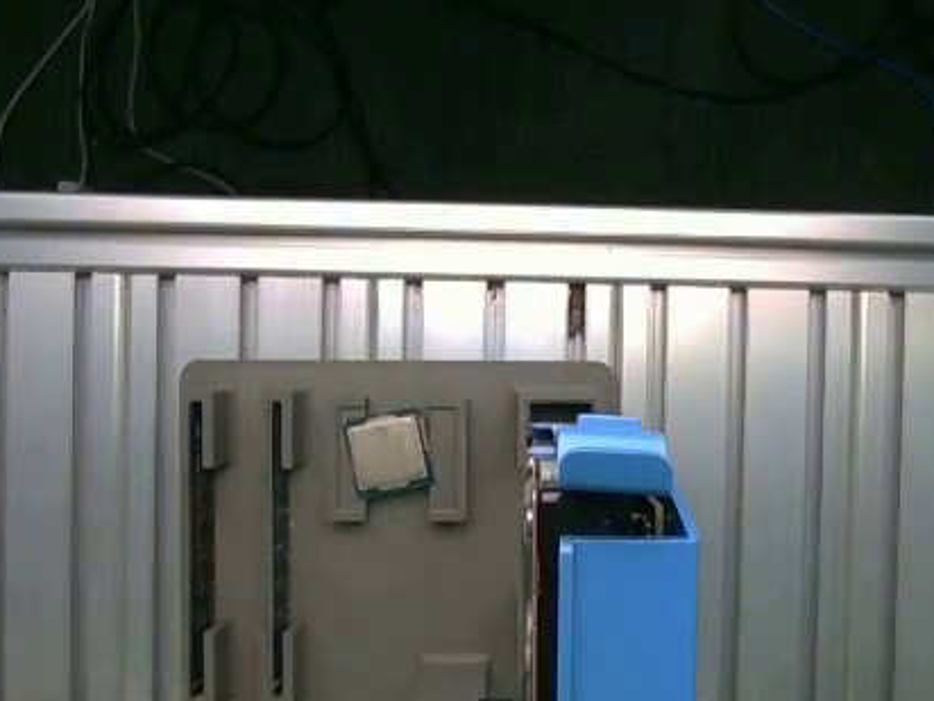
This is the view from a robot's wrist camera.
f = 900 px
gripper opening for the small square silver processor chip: 36 mm.
